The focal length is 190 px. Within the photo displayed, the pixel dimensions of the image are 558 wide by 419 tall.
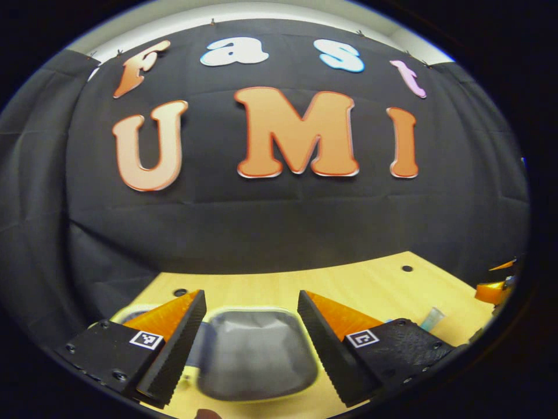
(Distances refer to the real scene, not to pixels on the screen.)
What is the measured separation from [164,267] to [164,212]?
0.899 ft

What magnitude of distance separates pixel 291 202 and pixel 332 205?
0.141 meters

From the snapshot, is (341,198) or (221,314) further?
(341,198)

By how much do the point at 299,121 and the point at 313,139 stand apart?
0.076m

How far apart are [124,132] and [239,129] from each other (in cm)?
41.2

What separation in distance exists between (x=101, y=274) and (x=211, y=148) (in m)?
0.764

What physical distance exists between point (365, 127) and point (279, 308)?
65.9 centimetres

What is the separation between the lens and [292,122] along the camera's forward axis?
1.626ft

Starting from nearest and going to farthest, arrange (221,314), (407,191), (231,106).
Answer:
(221,314) < (231,106) < (407,191)

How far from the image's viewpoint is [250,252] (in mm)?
619

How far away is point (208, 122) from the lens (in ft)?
1.528

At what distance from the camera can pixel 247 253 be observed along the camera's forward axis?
2.028 feet

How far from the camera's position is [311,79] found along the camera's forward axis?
0.472 metres

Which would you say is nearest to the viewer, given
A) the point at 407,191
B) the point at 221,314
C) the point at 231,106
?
the point at 221,314

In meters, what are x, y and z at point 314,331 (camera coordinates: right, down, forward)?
(0.028, 0.093, 0.099)

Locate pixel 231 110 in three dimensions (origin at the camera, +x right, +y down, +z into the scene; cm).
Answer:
(-12.9, -33.3, 46.5)

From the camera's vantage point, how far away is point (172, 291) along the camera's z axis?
19.69 inches

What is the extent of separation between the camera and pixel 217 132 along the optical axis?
479 millimetres

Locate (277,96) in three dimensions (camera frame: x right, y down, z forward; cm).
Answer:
(1.1, -38.6, 46.6)

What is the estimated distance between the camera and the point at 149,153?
0.462 metres

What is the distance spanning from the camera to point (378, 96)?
48.7cm

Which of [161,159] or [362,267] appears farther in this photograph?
[362,267]
